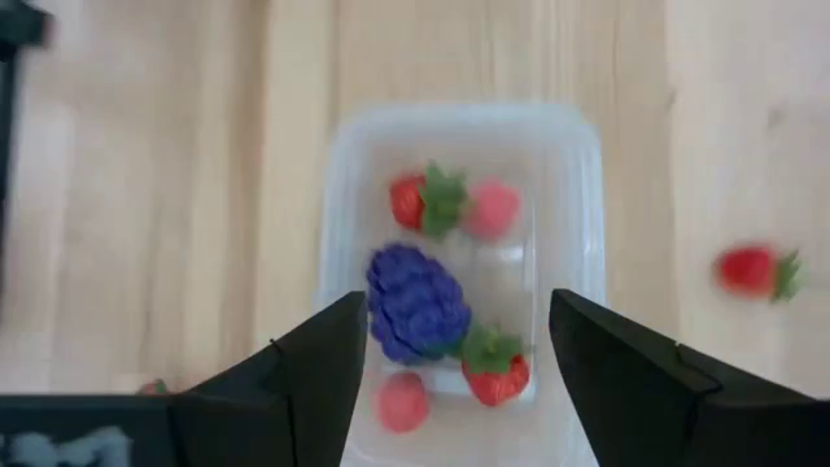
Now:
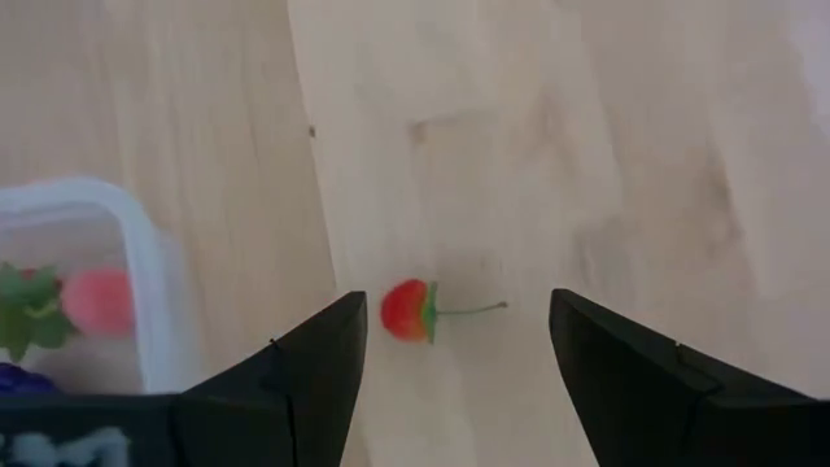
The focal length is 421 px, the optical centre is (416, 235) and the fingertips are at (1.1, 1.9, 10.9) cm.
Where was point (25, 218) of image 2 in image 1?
[478, 129]
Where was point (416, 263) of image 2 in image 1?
[756, 234]
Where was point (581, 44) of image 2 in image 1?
out of view
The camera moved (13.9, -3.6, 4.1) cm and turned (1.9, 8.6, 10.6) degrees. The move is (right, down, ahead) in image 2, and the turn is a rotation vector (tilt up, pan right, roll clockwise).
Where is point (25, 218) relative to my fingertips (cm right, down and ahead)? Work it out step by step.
In image 1: (478, 129)
Lens distortion: small
Corrected for the turn = (478, 129) rotated by (-1.9, -8.6, -10.6) degrees = (396, 141)
Parallax in x = 396 − 25 = 371 px
Pixels from centre = 396 − 416 = -20 px
Depth = (focal length × move right − pixels from centre × move ahead) / parallax = (421 × 13.9 − (-20) × 4.1) / 371 = (5851.9 − (-82)) / 371 = 5933.9 / 371 = 16.0 cm
Right of the camera ≈ -15.1 cm
Down from the camera ≈ -0.6 cm
Offset = (right, down, depth) − fingertips = (-15.1, -0.6, 16.0) − (1.1, 1.9, 10.9) = (-16.2, -2.5, 5.1) cm
Would the fingertips close on that exact spot? no
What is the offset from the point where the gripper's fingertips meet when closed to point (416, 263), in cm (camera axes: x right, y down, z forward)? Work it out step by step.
In image 1: (756, 234)
Lens distortion: small
Corrected for the turn = (756, 234) rotated by (-1.9, -8.6, -10.6) degrees = (658, 196)
Parallax in x = 658 − 416 = 242 px
Pixels from centre = 658 − 416 = 242 px
Depth = (focal length × move right − pixels from centre × move ahead) / parallax = (421 × 13.9 − 242 × 4.1) / 242 = (5851.9 − 992.2) / 242 = 4859.7 / 242 = 20.1 cm
Right of the camera = (x − centre x) × depth / focal length = (416 − 416) × 20.1 / 421 = 0.0 cm
Down from the camera = (y − centre y) × depth / focal length = (263 − 235) × 20.1 / 421 = 1.3 cm
Offset = (right, down, depth) − fingertips = (0.0, 1.3, 20.1) − (1.1, 1.9, 10.9) = (-1.1, -0.6, 9.2) cm
Would the fingertips close on that exact spot? no
